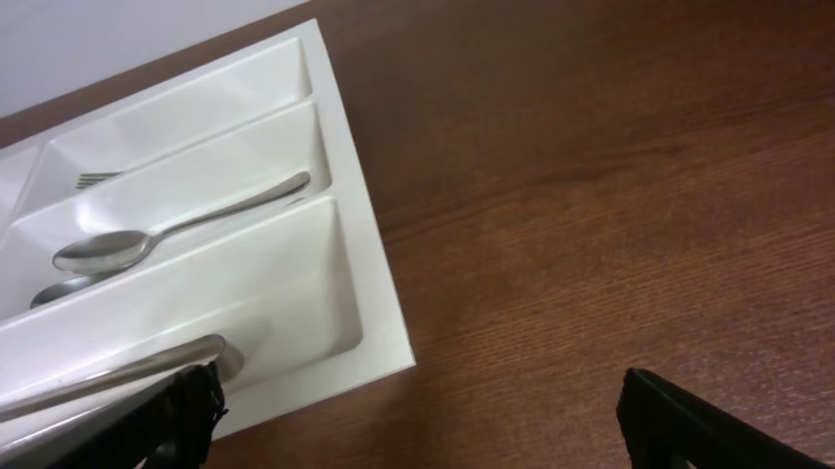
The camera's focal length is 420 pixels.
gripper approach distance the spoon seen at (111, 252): 20.1 cm
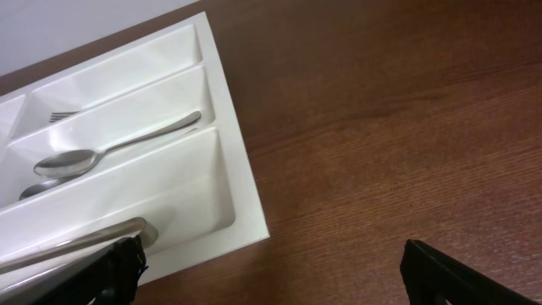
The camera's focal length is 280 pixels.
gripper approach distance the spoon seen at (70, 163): 20.0 cm
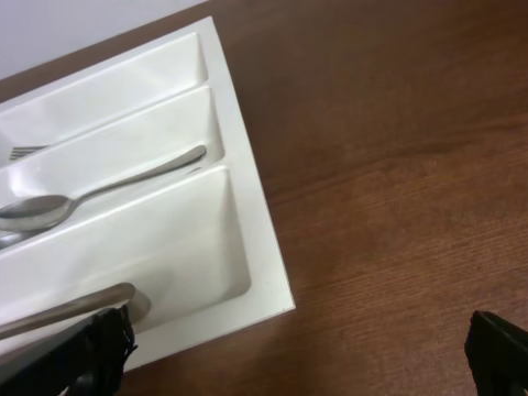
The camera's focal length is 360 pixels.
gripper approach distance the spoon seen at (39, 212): 20.1 cm
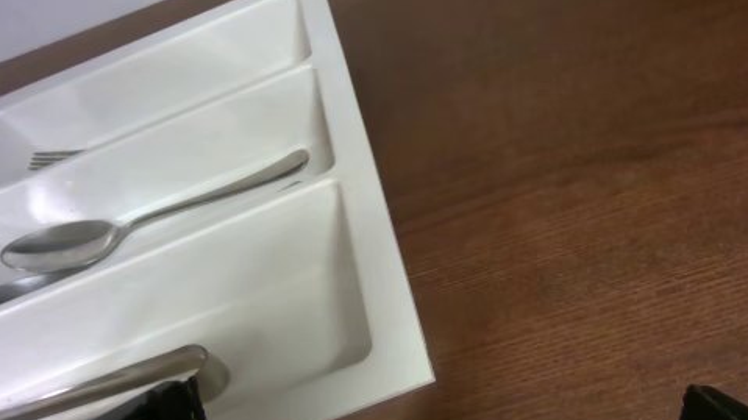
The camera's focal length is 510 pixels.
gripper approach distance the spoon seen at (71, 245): 20.1 cm
